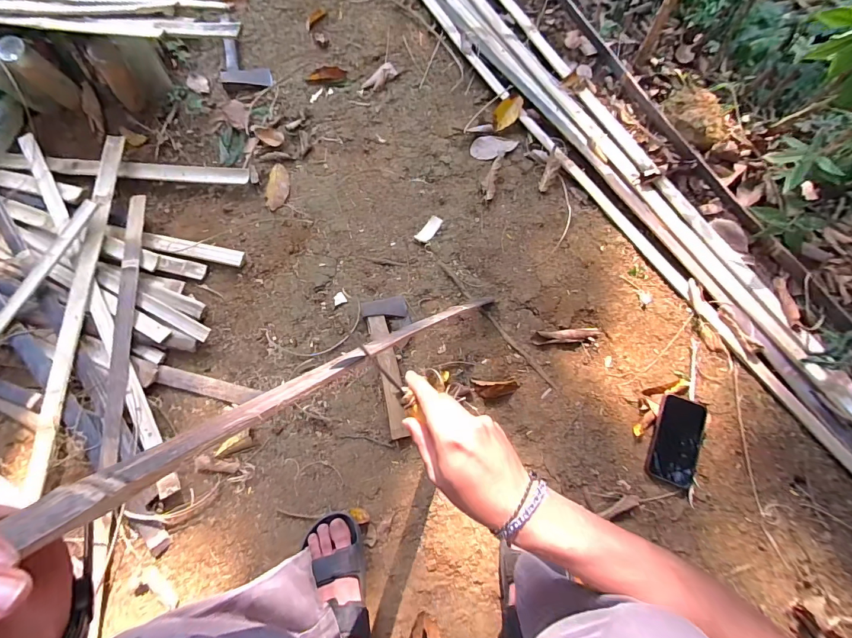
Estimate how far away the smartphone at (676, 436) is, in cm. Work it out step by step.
Opposite edges: (686, 399), (665, 483)
True span parallel to the image plane ~ 15.2 cm
Apparent span = sqrt((686 - 665)**2 + (483 - 399)**2) = 87 px
Focal length ~ 400 px
Depth = focal length * true span / apparent span = 400 * 15.2 / 87 = 69.9 cm
